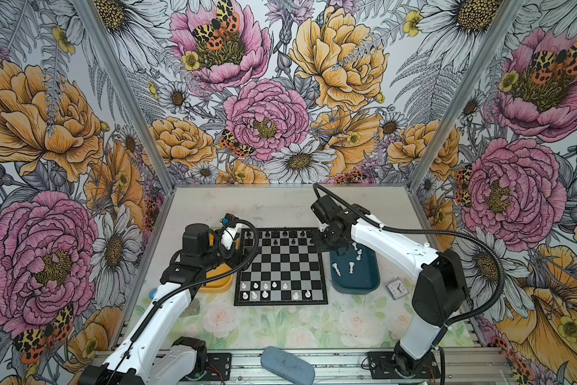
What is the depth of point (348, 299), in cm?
88.8
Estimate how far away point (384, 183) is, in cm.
128.3
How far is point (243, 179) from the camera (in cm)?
125.4
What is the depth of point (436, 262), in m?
0.487
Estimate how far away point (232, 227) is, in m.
0.679
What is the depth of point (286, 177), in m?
1.244
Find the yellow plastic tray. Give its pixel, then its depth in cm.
(221, 285), 85.5 cm
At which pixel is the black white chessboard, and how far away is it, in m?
(287, 269), 0.940 m
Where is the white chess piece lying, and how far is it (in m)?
(334, 264), 0.953 m
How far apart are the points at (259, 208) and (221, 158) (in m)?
0.285
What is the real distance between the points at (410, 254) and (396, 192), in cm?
80.0
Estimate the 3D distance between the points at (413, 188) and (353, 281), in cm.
62.8
